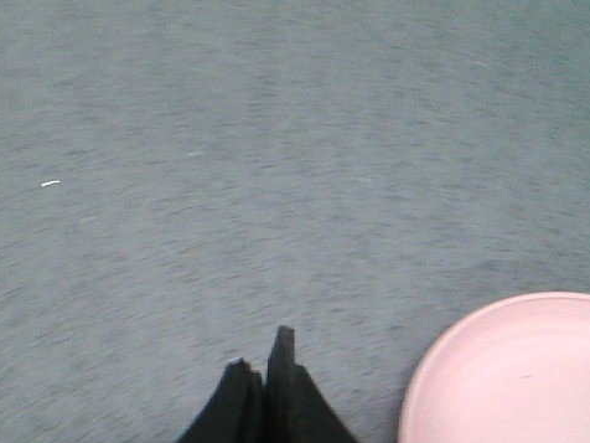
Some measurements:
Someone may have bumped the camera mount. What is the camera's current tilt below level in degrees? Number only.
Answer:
54
